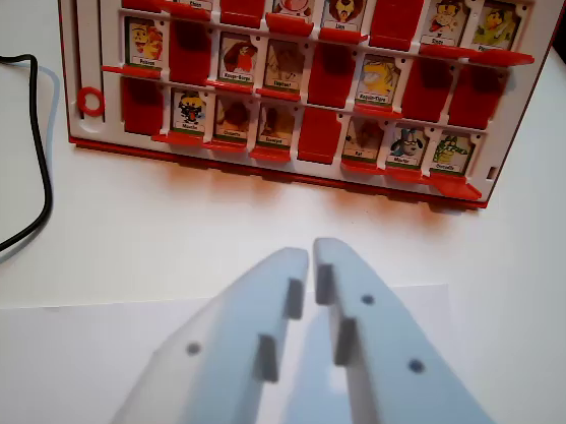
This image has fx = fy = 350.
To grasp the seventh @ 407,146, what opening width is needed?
2.2 centimeters

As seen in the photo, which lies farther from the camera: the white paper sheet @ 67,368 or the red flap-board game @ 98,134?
It's the red flap-board game.

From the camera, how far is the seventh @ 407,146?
24.5 centimeters, roughly.

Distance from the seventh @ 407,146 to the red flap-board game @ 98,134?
22.5 centimeters

